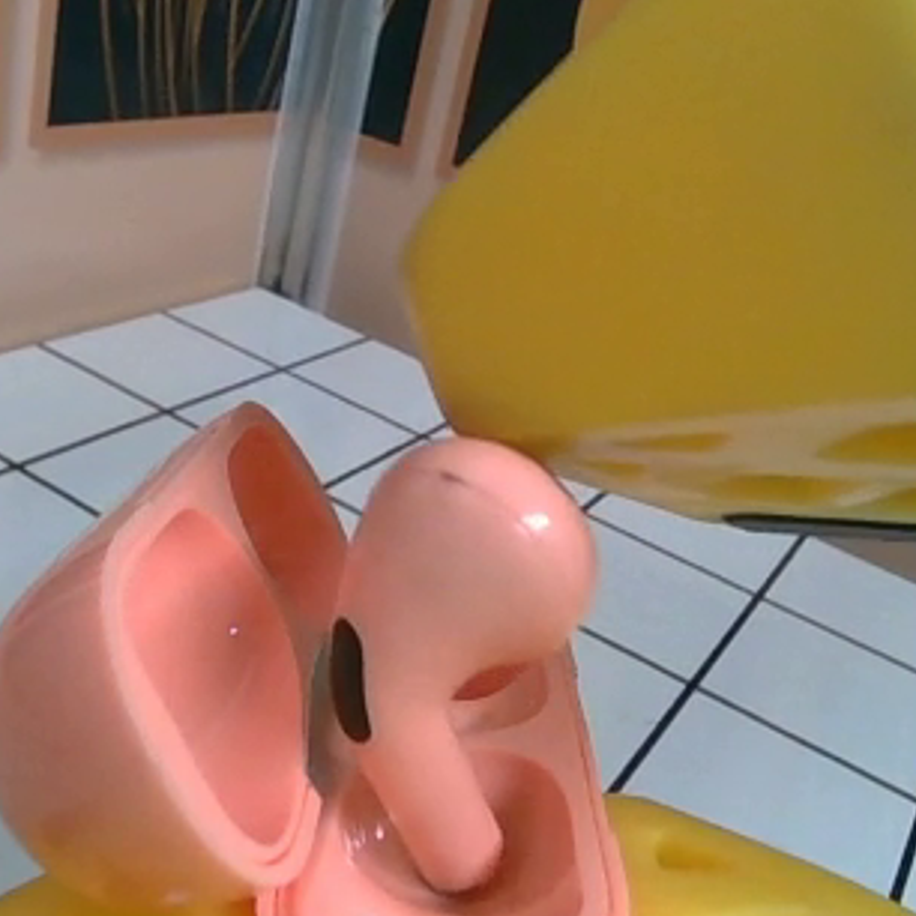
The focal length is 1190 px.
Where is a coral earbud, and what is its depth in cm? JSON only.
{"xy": [471, 555], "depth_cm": 6.5}
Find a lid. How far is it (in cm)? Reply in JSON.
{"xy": [145, 675], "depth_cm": 5.9}
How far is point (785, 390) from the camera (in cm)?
6.1
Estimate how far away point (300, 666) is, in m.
0.083
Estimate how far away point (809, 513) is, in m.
0.090
